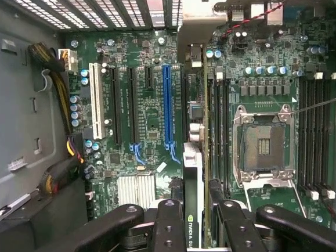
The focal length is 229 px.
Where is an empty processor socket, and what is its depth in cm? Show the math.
Pixel: (263, 146)
Opposite edges: (264, 125), (264, 169)
Apparent size = 169 - 125 = 44 px
Real size ≈ 5.6 cm
Distance = focal length · real size / apparent size = 229 · 5.6 / 44 = 29.1 cm
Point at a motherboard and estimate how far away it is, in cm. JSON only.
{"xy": [136, 120], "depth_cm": 27.0}
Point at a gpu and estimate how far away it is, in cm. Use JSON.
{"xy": [193, 167], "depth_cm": 13.5}
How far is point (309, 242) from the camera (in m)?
0.082
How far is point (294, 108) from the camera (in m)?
0.280
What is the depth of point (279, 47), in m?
0.273
